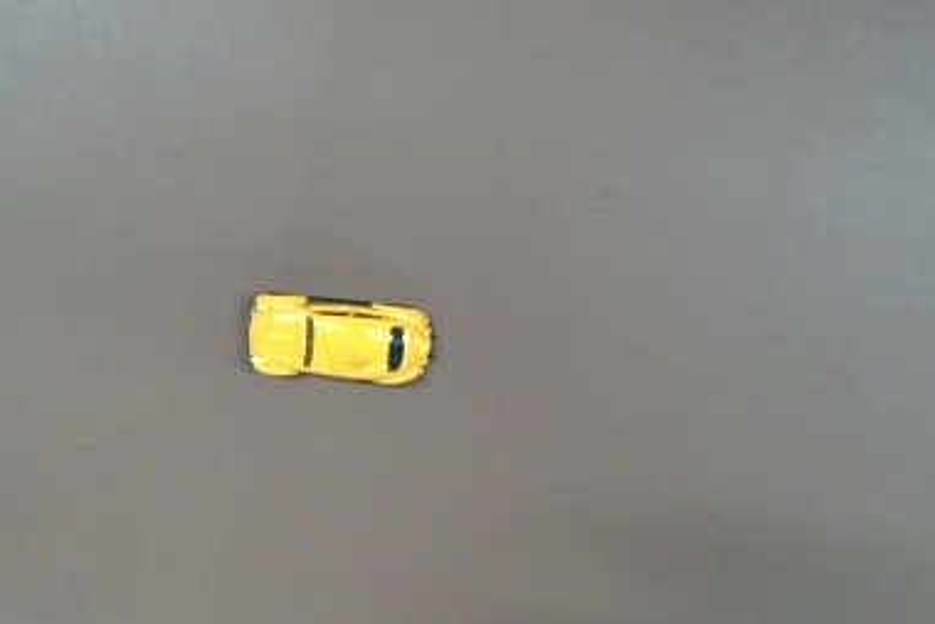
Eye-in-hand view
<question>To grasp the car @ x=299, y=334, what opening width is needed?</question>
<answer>Roughly 4.4 centimeters</answer>
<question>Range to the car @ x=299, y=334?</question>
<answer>Roughly 55.1 centimeters</answer>
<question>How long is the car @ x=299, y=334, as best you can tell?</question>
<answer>Roughly 10.5 centimeters</answer>
